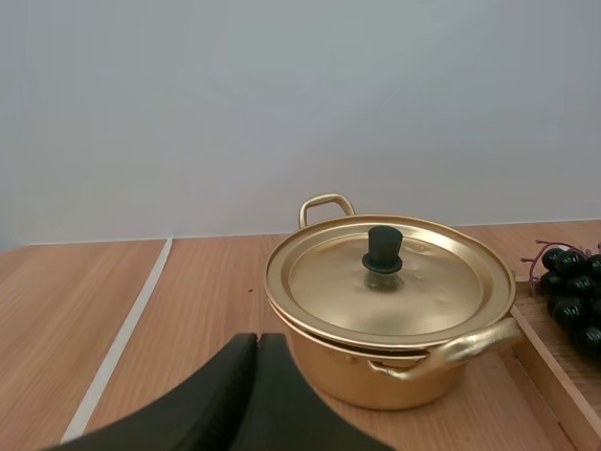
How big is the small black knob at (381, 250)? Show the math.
Real span ≈ 3.2 cm
Opposite edges: (381, 273), (383, 226)
Span in the image = √((383 - 381)² + (273 - 226)²) = 47 px
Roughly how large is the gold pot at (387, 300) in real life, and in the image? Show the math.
Real span ≈ 15.8 cm
Opposite edges: (264, 276), (505, 346)
Span in the image = √((505 - 264)² + (346 - 276)²) = 251 px
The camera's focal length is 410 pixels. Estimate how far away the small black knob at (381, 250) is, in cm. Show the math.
Distance = focal length · real span / span in the image = 410 · 3.2 / 47 = 27.9 cm
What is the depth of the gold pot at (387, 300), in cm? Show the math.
Distance = focal length · real span / span in the image = 410 · 15.8 / 251 = 25.8 cm
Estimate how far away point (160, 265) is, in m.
0.449
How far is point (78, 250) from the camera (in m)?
0.485
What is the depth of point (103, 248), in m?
0.488
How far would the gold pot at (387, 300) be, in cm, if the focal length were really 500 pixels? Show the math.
Distance = focal length · real span / span in the image = 500 · 15.8 / 251 = 31.5 cm
